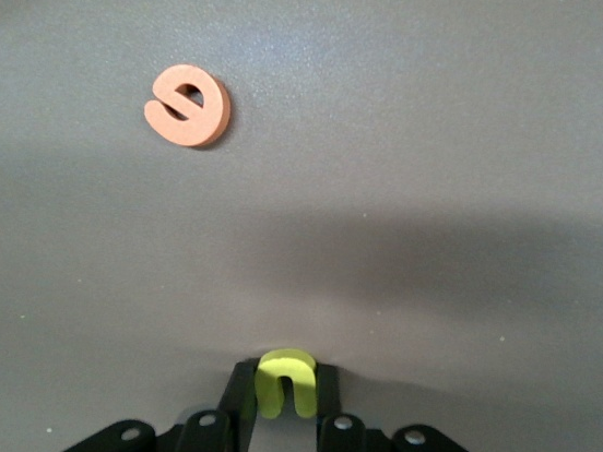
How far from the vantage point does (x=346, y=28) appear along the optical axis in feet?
0.451

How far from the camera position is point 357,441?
0.107 metres

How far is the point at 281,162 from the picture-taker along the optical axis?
14.7cm

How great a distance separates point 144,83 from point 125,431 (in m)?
0.111

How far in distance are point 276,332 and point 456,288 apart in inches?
2.62

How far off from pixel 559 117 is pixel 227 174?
111 mm

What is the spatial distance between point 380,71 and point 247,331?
0.339 ft

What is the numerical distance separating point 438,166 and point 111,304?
0.132 meters

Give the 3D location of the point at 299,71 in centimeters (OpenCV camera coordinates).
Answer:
(0.0, -5.1, 14.2)

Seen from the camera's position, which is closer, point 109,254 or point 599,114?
point 599,114

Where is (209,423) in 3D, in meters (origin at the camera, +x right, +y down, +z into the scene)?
(-0.026, 0.055, 0.116)

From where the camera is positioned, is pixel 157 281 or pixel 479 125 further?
pixel 157 281

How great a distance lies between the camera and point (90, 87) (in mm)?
153

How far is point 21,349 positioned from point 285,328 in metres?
0.111

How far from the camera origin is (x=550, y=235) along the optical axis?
0.451ft

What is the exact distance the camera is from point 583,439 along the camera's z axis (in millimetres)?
146

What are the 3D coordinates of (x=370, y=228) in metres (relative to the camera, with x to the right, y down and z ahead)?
(0.024, 0.001, 0.146)

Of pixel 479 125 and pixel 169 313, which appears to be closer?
pixel 479 125

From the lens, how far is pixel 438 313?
0.482ft

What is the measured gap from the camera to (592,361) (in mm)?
141

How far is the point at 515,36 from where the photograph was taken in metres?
0.130
